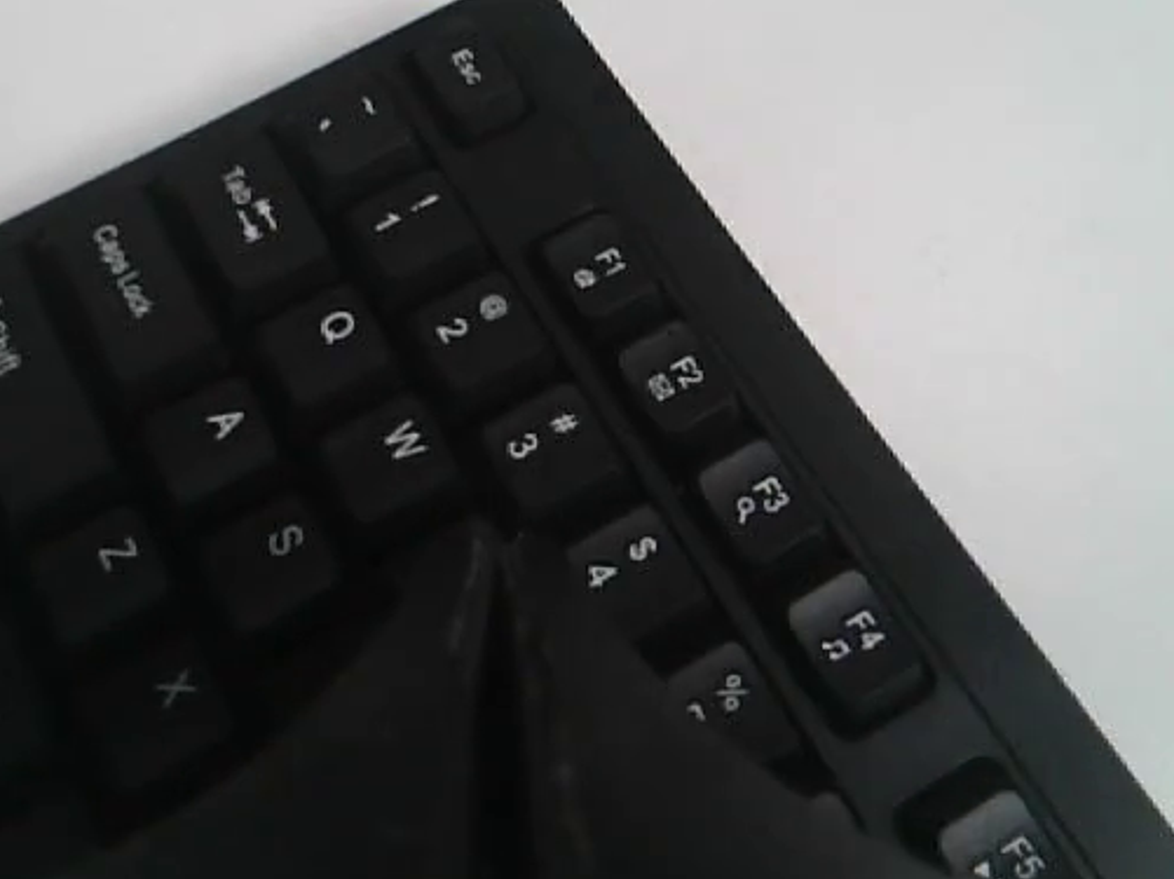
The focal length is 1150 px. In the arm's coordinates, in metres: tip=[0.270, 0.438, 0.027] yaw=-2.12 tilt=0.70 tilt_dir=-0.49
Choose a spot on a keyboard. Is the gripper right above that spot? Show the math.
Keyboard: at (83, 486)
Where the gripper would land: (495, 708)
Offset right in the image: about -0.053 m
Offset up in the image: about 0.026 m
Image right, in the arm's axes = (cos(yaw), sin(yaw)) = (cos(-2.12), sin(-2.12)) = (-0.522, -0.853)
Image up, in the arm's axes = (-sin(yaw), cos(yaw)) = (0.853, -0.522)
Move = offset right * image right + offset up * image up = -0.053 * (-0.522, -0.853) + 0.026 * (0.853, -0.522) = (0.050, 0.032) m
New position = tip + move = (0.270, 0.438) + (0.050, 0.032) = (0.320, 0.470) m
Distance to move = sqrt(0.050^2 + 0.032^2) = 0.059 m
Lined up (within 0.02 m)? 0.059 >= 0.02, so no
